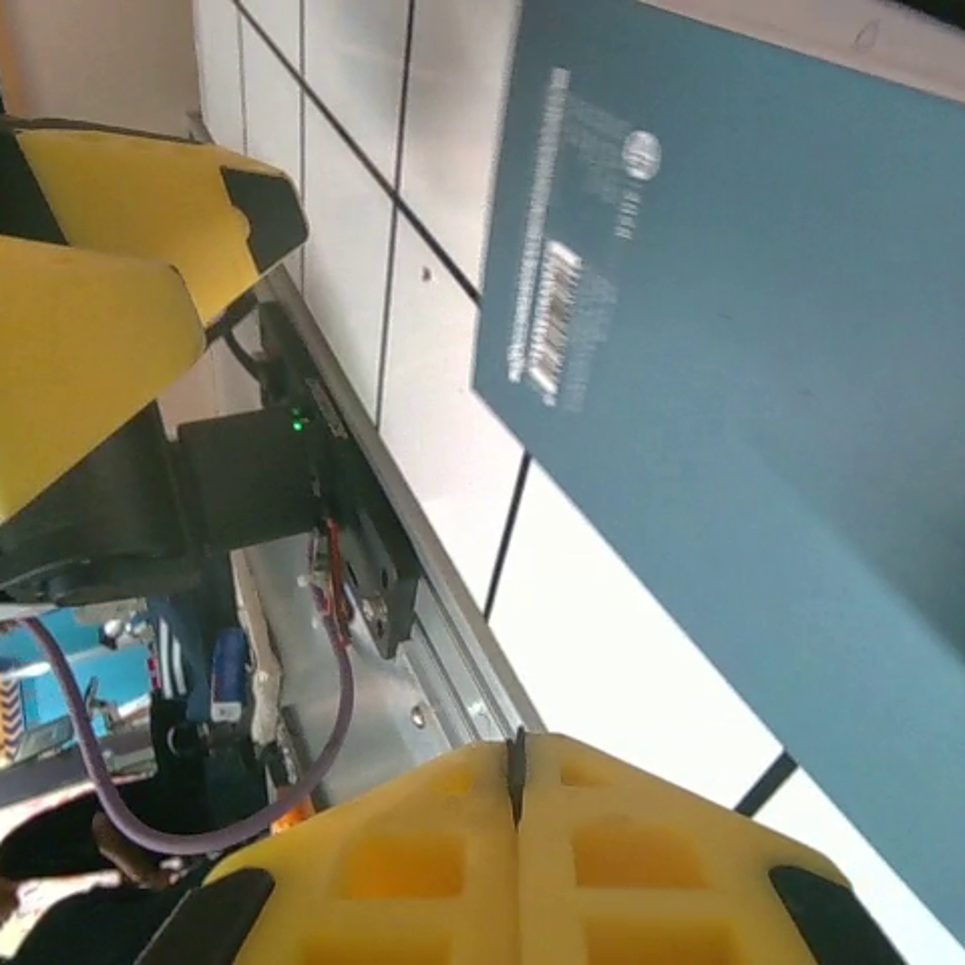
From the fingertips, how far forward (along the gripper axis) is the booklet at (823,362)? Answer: 3.6 centimetres.
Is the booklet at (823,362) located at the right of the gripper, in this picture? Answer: Yes.
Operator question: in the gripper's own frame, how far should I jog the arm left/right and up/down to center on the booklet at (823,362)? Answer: Right: 4.2 centimetres, up: 4.0 centimetres.
